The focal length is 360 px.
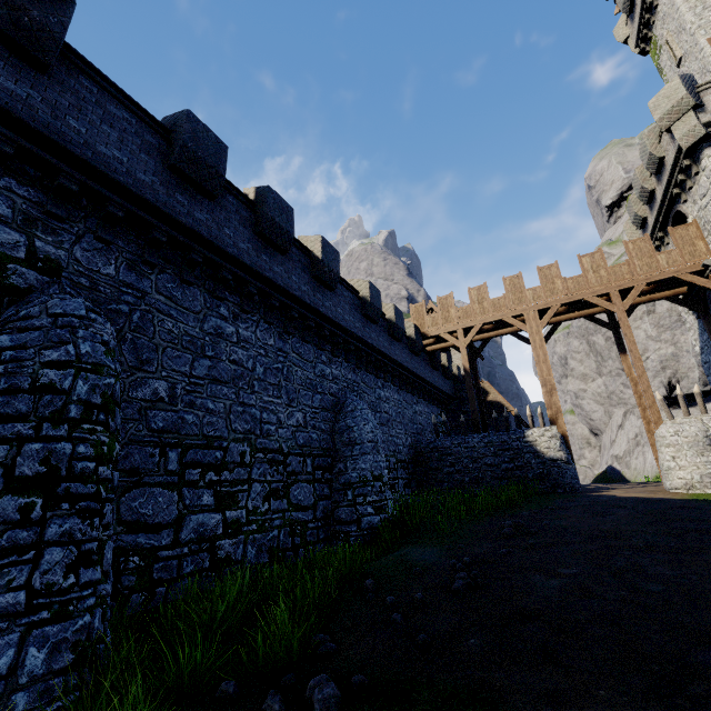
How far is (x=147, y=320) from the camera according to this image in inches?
320

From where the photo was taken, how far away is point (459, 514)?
1300 cm

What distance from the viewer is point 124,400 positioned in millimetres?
7340

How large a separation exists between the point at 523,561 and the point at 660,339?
43429mm

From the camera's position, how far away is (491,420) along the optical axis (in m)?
29.5

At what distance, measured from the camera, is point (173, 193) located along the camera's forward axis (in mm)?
8930

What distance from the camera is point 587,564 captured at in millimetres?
7199

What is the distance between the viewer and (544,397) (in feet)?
61.2

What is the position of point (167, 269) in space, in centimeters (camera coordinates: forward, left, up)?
(888, 470, 215)

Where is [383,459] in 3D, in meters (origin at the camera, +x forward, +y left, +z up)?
(13.80, -1.10, -4.03)

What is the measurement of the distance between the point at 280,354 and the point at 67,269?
615 centimetres

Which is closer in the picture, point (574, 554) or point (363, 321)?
point (574, 554)

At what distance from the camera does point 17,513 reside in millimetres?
4531

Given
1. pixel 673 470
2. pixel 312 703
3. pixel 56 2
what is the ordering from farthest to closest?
pixel 673 470, pixel 56 2, pixel 312 703

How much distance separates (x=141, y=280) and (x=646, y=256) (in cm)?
2228

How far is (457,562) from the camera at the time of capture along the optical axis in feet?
26.2

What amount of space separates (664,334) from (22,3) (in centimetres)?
5113

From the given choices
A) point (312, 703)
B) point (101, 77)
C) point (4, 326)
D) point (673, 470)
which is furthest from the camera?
point (673, 470)

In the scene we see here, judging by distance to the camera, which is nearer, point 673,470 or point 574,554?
point 574,554

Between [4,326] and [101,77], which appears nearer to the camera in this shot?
[4,326]

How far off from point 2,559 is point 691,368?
166ft

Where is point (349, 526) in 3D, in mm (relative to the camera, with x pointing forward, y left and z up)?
(12156, 209, -5831)

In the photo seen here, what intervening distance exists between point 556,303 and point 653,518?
12526 mm
